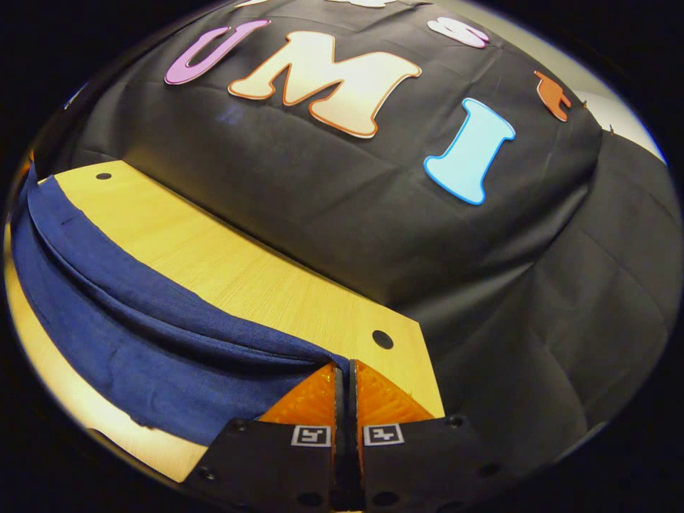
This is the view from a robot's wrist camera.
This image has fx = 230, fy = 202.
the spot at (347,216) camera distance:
40.8 cm
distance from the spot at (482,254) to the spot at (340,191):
36.1 cm
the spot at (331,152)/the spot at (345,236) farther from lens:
The spot at (345,236)
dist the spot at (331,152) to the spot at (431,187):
18.8 cm
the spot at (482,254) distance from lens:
45.9 cm
